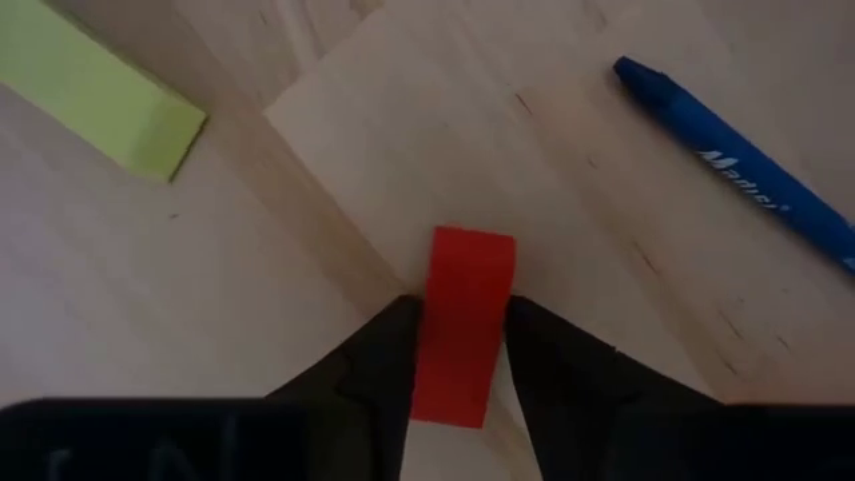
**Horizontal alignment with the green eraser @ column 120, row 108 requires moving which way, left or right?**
left

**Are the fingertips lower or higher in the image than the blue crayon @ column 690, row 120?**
lower

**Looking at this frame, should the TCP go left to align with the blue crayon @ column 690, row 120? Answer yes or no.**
no

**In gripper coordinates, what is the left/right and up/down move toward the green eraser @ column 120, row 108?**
80 mm to the left / 51 mm up

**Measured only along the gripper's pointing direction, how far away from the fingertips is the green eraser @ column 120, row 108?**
about 5 mm

